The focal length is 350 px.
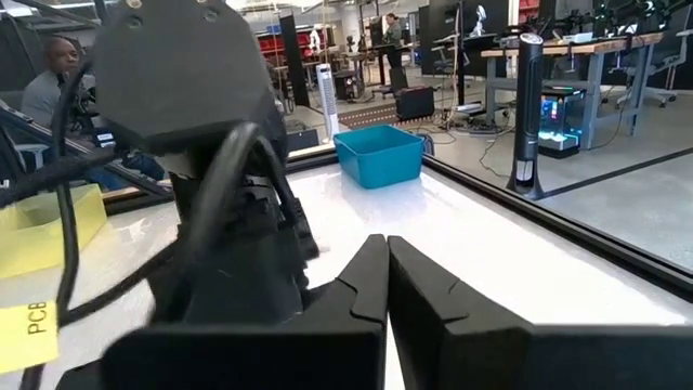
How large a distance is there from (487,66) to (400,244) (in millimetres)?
4129

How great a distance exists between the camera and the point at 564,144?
2.867 meters

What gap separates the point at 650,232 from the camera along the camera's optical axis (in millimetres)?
1771

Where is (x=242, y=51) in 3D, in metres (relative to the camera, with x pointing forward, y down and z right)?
(0.155, -0.063, -0.045)

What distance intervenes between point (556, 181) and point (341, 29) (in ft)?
11.420

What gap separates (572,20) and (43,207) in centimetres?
371.6

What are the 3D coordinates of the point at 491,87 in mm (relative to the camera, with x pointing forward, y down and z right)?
(3764, -1159, 1565)

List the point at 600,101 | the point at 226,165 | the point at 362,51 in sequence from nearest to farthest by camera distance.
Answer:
the point at 226,165
the point at 600,101
the point at 362,51

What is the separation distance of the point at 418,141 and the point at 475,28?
12.641ft

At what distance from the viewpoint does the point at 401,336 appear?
8.5 cm

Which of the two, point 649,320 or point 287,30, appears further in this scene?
point 287,30

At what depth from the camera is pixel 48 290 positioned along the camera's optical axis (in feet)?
1.486

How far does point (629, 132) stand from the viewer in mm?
3144

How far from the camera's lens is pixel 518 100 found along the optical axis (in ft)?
7.079

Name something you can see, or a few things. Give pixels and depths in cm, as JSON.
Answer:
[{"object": "teal tray", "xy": [378, 155], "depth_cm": 59.1}]

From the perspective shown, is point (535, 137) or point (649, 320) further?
point (535, 137)

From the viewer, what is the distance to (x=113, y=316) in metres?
0.383

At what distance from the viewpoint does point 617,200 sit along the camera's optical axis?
209.4 centimetres
